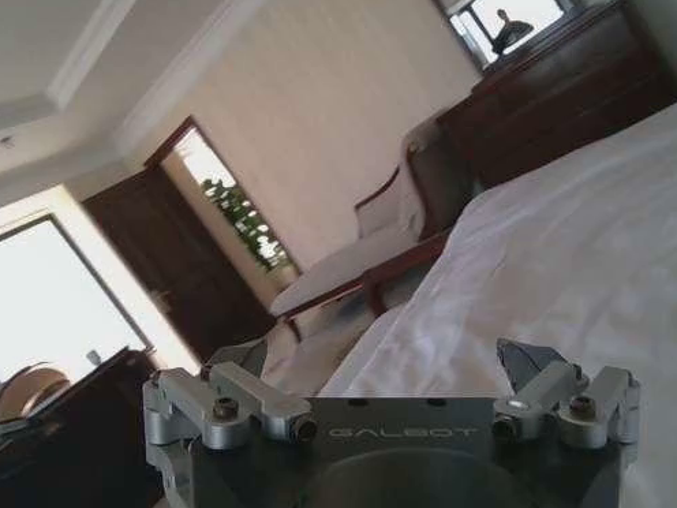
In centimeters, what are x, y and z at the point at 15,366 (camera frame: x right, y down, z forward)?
(-254.9, 88.9, 433.0)

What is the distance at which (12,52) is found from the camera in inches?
121.57

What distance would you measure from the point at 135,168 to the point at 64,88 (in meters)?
1.586

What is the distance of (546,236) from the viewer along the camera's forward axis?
98.9 cm

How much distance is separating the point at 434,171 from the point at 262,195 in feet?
6.350

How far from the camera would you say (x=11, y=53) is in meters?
3.093

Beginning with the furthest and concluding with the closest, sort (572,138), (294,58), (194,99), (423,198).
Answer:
1. (194,99)
2. (294,58)
3. (423,198)
4. (572,138)

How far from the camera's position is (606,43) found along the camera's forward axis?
2.516 meters

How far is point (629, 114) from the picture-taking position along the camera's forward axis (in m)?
2.600

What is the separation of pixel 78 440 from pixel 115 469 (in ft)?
0.868

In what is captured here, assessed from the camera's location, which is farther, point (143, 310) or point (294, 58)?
point (143, 310)

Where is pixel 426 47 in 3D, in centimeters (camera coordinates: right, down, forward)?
(57.7, -135.6, 341.6)

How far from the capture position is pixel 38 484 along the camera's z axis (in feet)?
9.046

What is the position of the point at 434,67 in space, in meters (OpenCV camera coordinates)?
(0.636, -1.232, 3.453)

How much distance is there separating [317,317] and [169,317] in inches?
53.12

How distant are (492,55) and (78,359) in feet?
13.140

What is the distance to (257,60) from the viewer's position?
13.448ft

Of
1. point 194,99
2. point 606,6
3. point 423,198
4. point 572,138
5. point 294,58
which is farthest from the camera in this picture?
point 194,99

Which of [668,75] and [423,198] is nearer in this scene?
[668,75]

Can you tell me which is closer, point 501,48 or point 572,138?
point 572,138

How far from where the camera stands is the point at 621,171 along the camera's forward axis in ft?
3.411

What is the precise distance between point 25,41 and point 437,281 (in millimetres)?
3041

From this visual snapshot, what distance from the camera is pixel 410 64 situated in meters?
3.523
